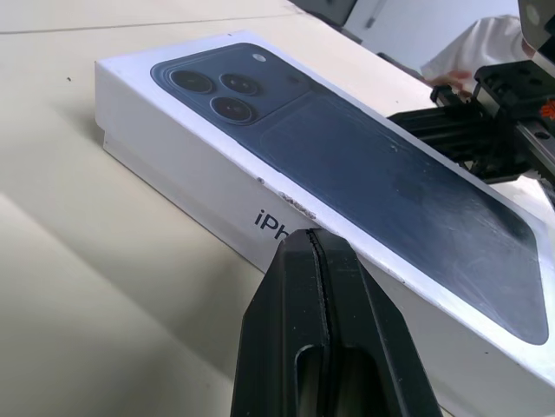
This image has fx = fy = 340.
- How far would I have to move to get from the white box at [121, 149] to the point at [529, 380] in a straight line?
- About 0.150 m
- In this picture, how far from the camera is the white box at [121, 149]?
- About 0.129 m
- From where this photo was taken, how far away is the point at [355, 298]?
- About 0.065 m
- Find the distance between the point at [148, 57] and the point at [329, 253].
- About 0.102 m
